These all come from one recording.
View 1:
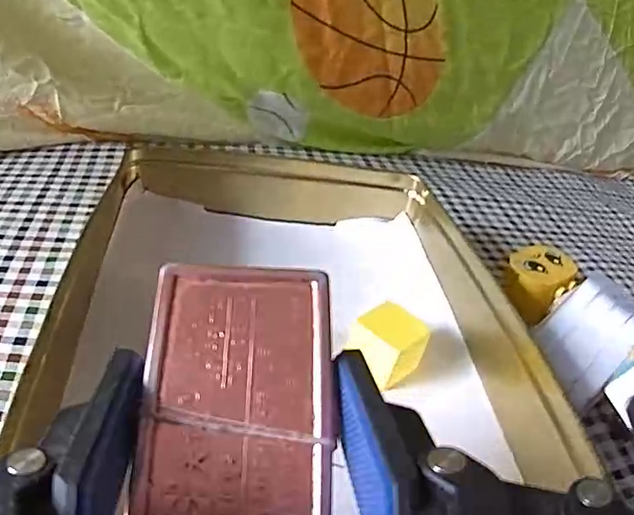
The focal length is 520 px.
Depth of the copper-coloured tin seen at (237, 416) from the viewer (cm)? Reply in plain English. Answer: The picture puts the copper-coloured tin seen at (237, 416) at a depth of 10.2 centimetres.
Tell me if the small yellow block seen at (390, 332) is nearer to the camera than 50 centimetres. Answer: Yes.
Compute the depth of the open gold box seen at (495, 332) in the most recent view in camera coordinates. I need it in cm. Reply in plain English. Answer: The open gold box seen at (495, 332) in the most recent view is at a depth of 23.6 centimetres.
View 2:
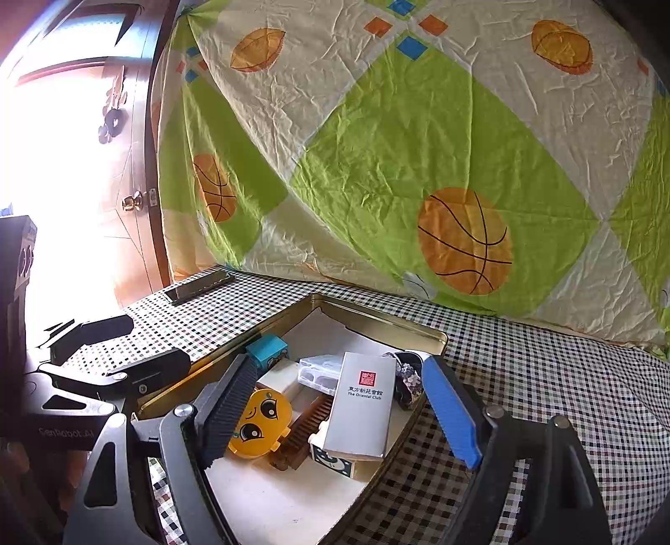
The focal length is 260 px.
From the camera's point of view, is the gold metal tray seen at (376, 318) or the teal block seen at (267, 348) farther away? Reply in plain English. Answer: In terms of distance to the camera, between the teal block seen at (267, 348) and the gold metal tray seen at (376, 318) the larger belongs to the gold metal tray.
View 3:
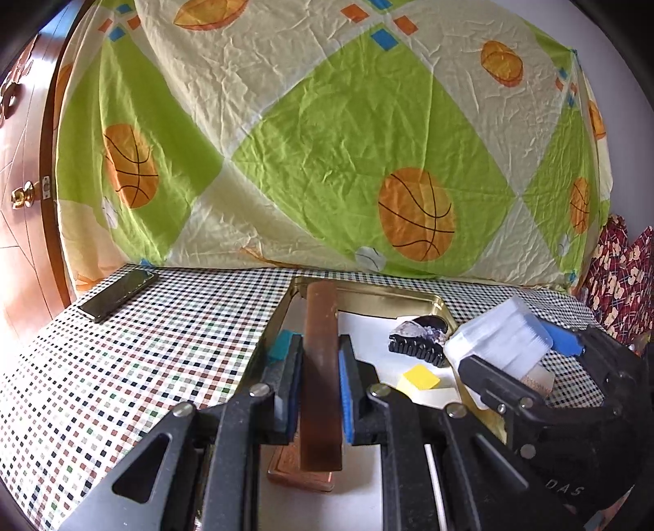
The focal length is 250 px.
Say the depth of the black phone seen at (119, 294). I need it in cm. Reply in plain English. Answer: The scene depth at the black phone seen at (119, 294) is 30.8 centimetres.
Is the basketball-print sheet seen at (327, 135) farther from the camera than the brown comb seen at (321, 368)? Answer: Yes.
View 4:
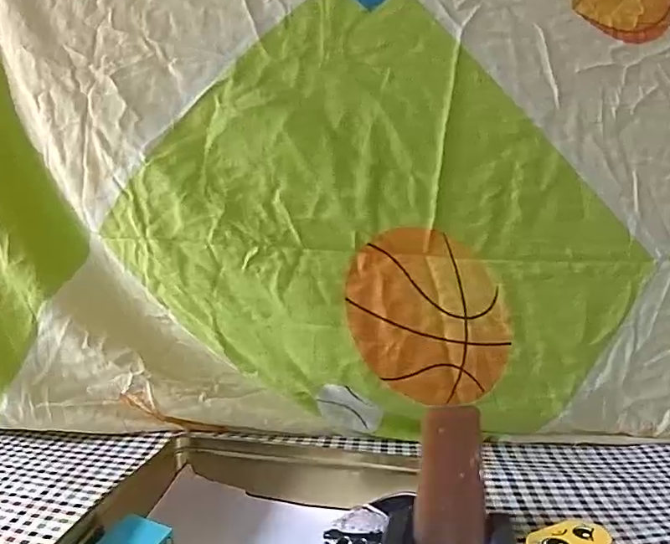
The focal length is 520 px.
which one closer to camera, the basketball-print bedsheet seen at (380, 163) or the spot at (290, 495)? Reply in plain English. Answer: Of the spot at (290, 495) and the basketball-print bedsheet seen at (380, 163), the one nearer the lens is the spot at (290, 495).
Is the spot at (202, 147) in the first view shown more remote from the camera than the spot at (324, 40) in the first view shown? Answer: Yes.
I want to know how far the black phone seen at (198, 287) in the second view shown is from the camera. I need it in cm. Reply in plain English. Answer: The black phone seen at (198, 287) in the second view shown has a depth from the camera of 49.1 centimetres.
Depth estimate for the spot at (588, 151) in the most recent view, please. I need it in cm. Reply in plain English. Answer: The spot at (588, 151) in the most recent view sits 44.4 centimetres from the camera.
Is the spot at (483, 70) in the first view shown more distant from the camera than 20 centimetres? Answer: Yes.
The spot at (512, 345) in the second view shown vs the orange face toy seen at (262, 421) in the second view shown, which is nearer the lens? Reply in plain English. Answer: Depth-wise, of the spot at (512, 345) in the second view shown and the orange face toy seen at (262, 421) in the second view shown, the nearer is the orange face toy seen at (262, 421) in the second view shown.
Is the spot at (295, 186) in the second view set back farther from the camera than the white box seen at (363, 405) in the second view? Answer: Yes.
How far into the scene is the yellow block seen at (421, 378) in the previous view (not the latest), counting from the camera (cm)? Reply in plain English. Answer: Seen from the camera, the yellow block seen at (421, 378) in the previous view (not the latest) lies at a depth of 19.8 centimetres.
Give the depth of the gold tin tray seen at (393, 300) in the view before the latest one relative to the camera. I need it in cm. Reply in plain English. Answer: By my estimate, the gold tin tray seen at (393, 300) in the view before the latest one is 31.7 centimetres from the camera.
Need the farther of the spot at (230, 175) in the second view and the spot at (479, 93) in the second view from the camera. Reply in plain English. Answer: Seen from the camera, of the spot at (230, 175) in the second view and the spot at (479, 93) in the second view the further one is the spot at (230, 175) in the second view.
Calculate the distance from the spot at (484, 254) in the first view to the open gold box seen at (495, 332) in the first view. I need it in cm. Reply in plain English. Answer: The actual distance between the spot at (484, 254) in the first view and the open gold box seen at (495, 332) in the first view is close to 15.2 centimetres.
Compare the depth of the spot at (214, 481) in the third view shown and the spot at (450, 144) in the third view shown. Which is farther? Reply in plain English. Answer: Between the spot at (214, 481) in the third view shown and the spot at (450, 144) in the third view shown, the greater distance from the camera belongs to the spot at (450, 144) in the third view shown.
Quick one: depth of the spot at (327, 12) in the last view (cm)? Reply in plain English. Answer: The distance between the lens and the spot at (327, 12) in the last view is 43.4 centimetres.
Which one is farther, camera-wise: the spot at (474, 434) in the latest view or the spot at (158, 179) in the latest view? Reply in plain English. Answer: Between the spot at (474, 434) in the latest view and the spot at (158, 179) in the latest view, the more distant from the lens is the spot at (158, 179) in the latest view.
